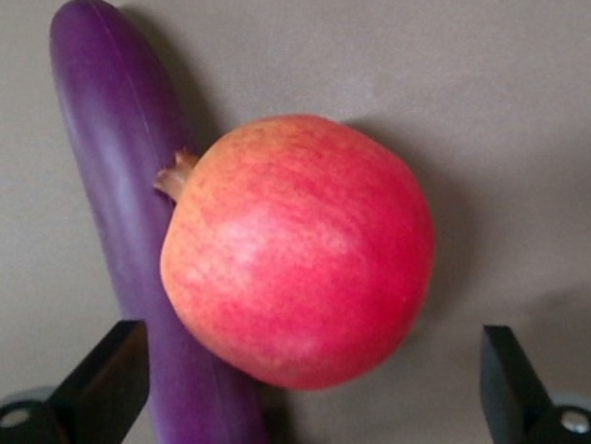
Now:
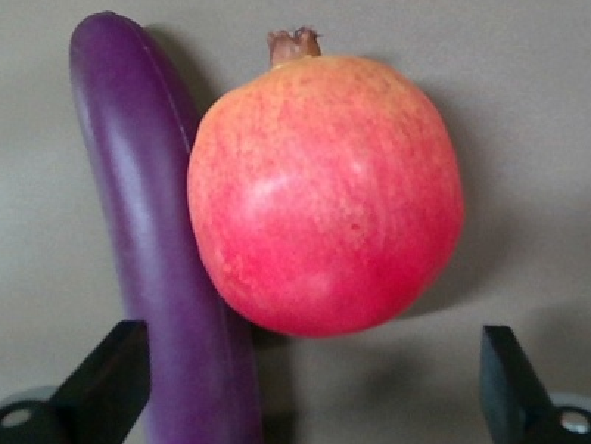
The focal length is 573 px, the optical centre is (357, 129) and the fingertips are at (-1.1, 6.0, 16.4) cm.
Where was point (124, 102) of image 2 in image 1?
[104, 89]
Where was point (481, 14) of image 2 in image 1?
out of view
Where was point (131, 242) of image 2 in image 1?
[123, 237]
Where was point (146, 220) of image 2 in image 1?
[134, 211]
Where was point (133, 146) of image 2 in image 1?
[115, 135]
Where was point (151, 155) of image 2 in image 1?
[133, 142]
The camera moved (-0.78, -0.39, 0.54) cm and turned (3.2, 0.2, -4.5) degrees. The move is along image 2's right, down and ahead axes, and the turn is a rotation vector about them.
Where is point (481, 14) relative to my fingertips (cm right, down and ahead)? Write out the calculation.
Match in image 1: out of view, so can't triangulate
Depth by eye ≈ 19.4 cm
Right of the camera = (x − centre x) × depth ÷ focal length = (481 − 357) × 19.4 ÷ 573 = 4.2 cm
Down from the camera = (y − centre y) × depth ÷ focal length = (14 − 129) × 19.4 ÷ 573 = -3.9 cm
From the fingertips = (right, down, depth) − fingertips = (4.2, -3.9, 19.4) − (-1.1, 6.0, 16.4) = (5.3, -9.9, 3.0) cm
If I closed now, would that point be between the fingertips? no
